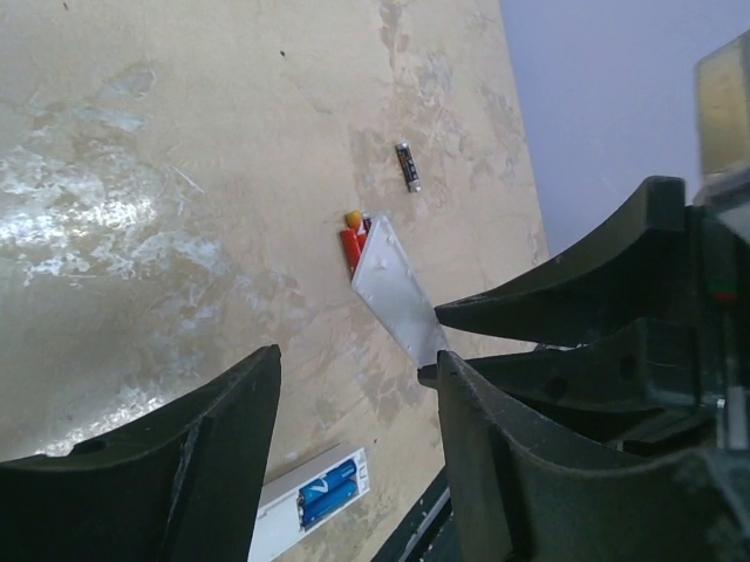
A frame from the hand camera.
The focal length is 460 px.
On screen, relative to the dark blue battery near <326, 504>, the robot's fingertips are higher.
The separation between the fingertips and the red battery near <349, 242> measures 18.4 cm.
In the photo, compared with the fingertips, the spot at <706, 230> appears higher.
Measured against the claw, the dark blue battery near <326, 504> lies left.
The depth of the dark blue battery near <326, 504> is 26.4 cm.
